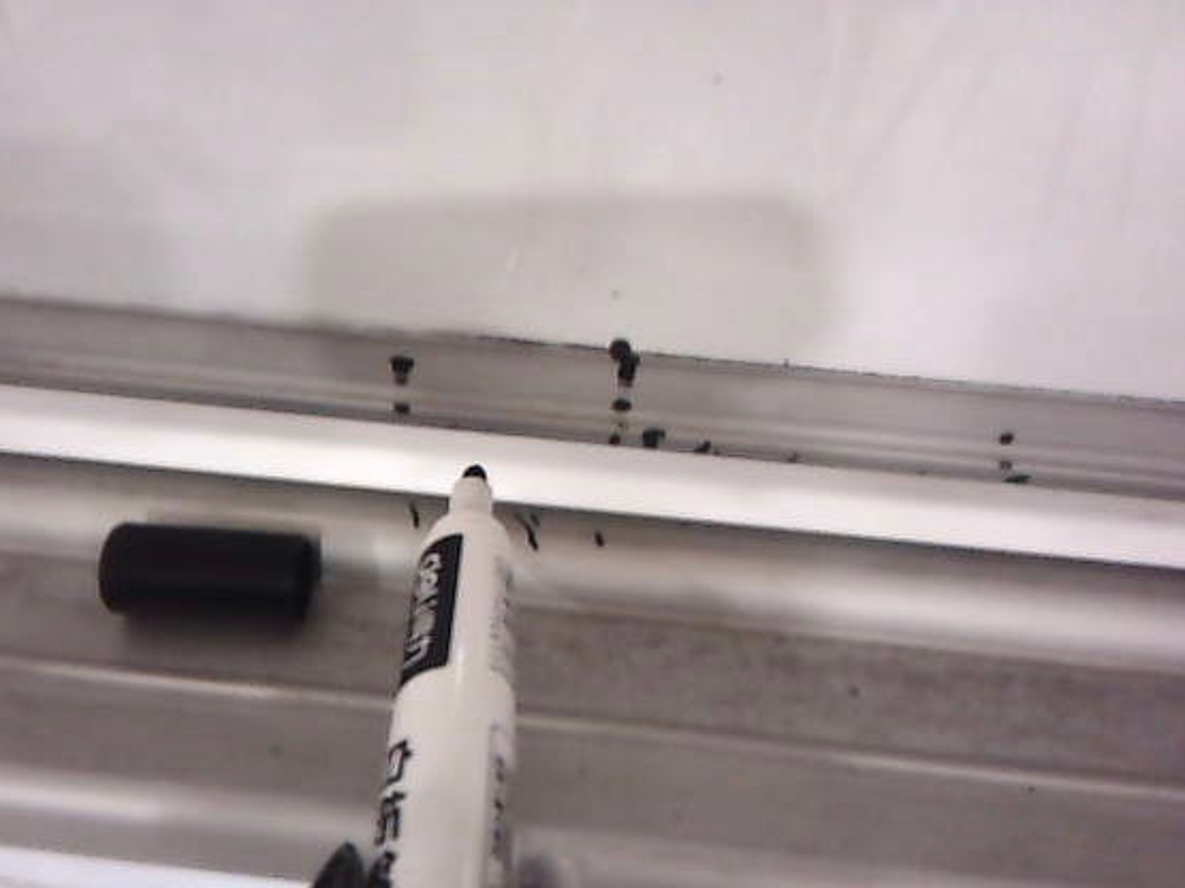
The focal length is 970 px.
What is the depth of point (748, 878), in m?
0.131
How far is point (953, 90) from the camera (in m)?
0.125
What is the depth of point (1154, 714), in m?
0.153
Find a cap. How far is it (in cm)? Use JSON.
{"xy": [210, 573], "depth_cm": 15.9}
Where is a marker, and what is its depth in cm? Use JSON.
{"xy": [447, 726], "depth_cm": 10.9}
